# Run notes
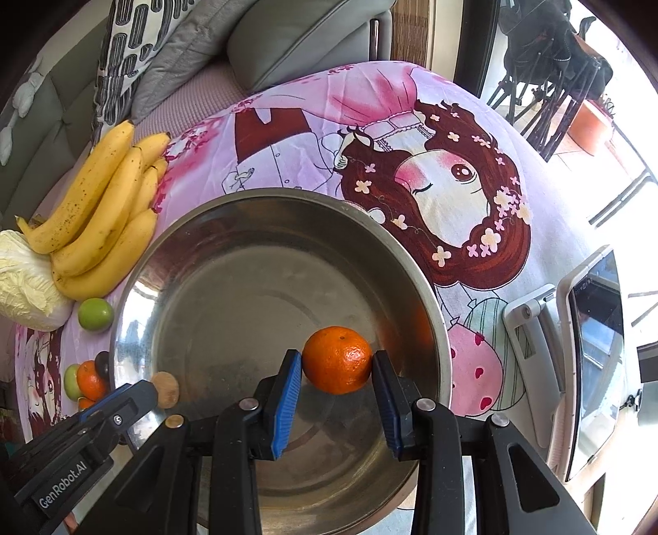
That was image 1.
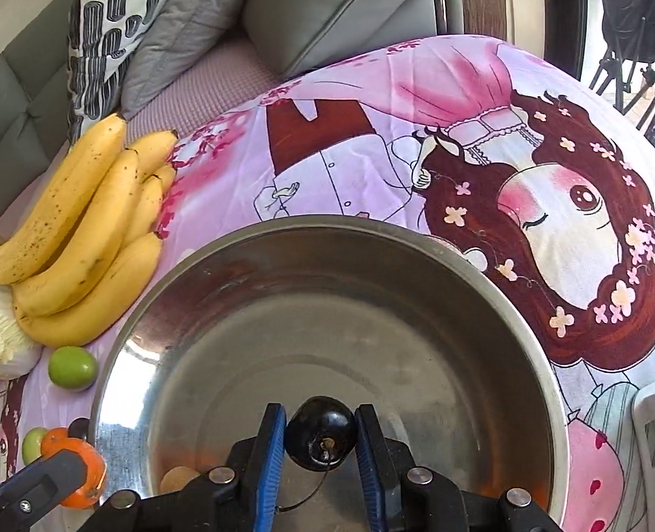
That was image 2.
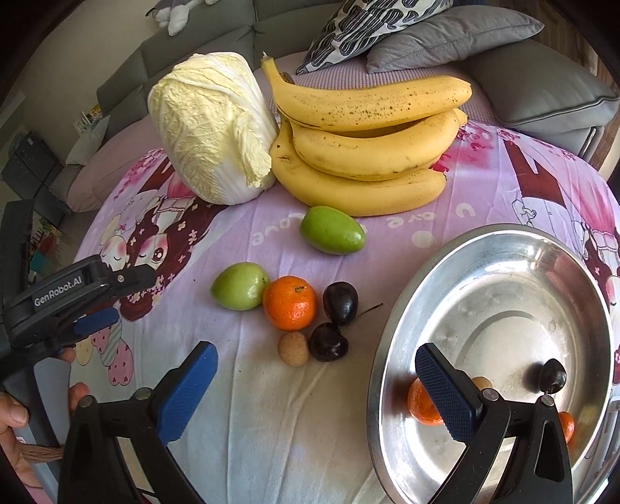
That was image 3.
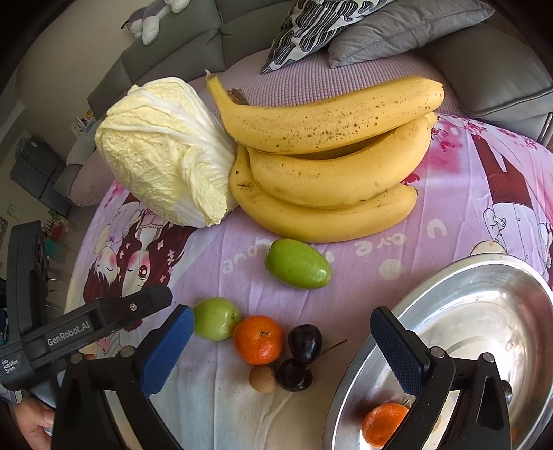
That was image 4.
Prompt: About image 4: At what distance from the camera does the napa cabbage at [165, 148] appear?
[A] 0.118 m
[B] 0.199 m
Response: A

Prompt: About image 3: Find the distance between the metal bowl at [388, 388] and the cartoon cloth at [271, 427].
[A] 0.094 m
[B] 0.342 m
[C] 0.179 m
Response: A

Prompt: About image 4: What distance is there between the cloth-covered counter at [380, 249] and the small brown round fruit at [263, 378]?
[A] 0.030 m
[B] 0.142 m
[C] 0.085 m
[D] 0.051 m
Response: B

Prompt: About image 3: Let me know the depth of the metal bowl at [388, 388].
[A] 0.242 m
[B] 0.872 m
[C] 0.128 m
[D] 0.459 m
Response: C

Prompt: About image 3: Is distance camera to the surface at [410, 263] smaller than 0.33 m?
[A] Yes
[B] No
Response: A

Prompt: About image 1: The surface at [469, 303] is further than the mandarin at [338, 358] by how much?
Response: 0.030 m

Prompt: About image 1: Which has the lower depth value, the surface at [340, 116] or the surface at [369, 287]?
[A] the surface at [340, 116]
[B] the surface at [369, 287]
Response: B

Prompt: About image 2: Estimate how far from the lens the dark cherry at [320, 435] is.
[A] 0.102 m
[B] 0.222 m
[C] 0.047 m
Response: A

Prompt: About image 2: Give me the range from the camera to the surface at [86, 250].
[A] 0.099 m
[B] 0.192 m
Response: B

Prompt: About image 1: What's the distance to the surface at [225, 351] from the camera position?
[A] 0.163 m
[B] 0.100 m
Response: A

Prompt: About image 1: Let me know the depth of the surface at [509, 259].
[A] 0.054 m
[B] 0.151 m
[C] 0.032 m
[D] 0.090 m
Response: B

